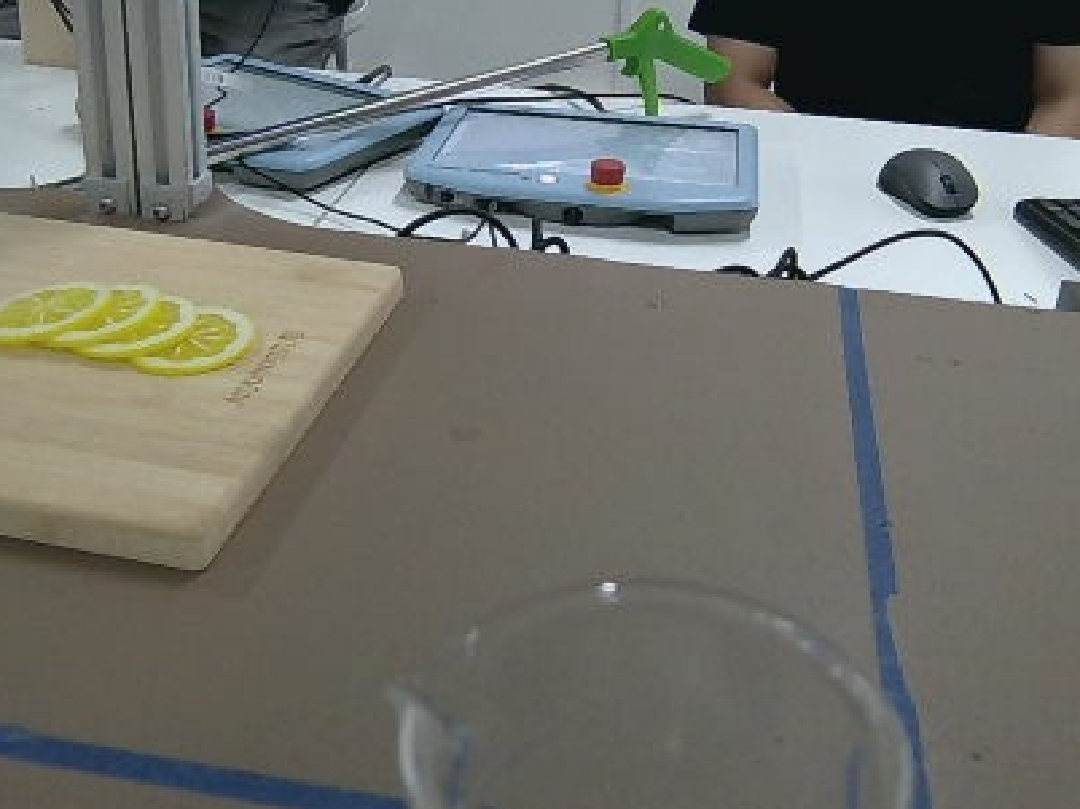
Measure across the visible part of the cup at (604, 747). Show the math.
True size ≈ 15.2 cm
Endpoints: (398, 747), (909, 747)
Apparent size = 909 − 398 = 511 px
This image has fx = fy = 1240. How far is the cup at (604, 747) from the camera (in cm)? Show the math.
Distance from the camera = focal length × true size / apparent size = 1240 × 15.2 / 511 = 36.9 cm
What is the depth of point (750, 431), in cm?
54.4
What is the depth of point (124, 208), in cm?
70.9
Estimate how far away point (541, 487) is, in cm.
49.7
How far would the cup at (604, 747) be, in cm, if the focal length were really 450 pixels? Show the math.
Distance from the camera = focal length × true size / apparent size = 450 × 15.2 / 511 = 13.4 cm
